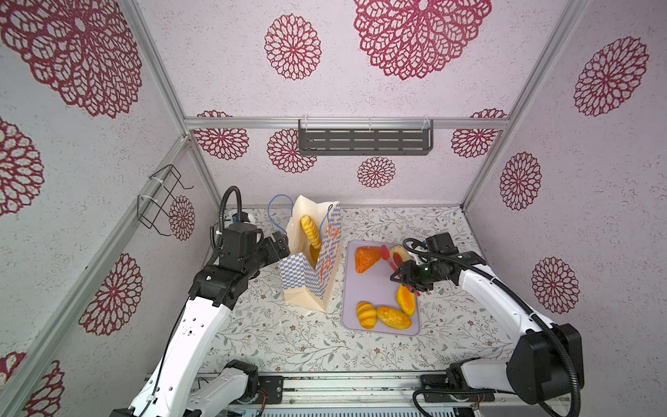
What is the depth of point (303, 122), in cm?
92.8
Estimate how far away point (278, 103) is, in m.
0.91
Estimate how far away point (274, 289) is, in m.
0.97
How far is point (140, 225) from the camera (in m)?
0.71
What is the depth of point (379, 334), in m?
0.86
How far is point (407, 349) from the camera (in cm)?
83.2
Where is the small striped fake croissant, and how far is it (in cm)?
(367, 313), 86.6 cm
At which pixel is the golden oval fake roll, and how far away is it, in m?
(392, 318), 0.843 m
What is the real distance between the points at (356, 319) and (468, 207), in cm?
81.0
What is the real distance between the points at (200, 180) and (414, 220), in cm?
96.3
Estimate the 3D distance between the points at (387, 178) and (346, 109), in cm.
37.9
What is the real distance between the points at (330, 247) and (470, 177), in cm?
76.4
